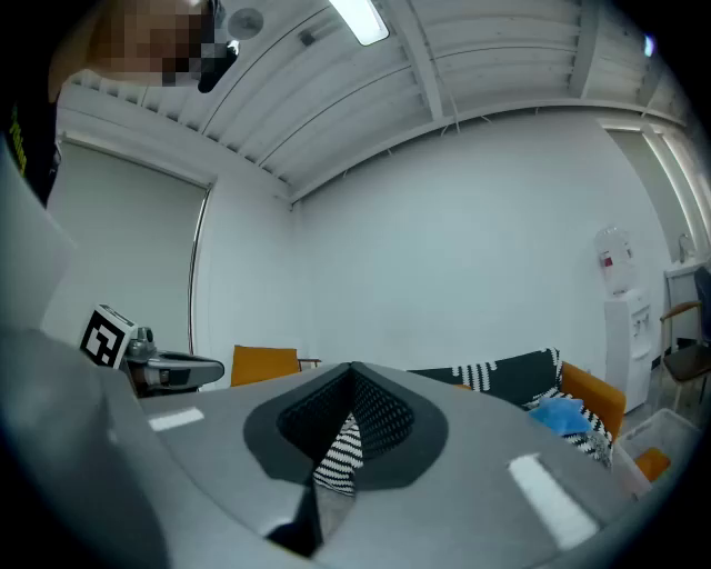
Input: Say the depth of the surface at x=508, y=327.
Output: approx. 2.9 ft
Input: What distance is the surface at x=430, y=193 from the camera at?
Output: approx. 4.2 ft
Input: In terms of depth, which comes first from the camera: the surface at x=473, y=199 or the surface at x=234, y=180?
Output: the surface at x=473, y=199
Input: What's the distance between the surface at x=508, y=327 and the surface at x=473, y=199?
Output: approx. 3.2 ft
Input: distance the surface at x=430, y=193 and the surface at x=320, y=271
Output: approx. 4.2 ft
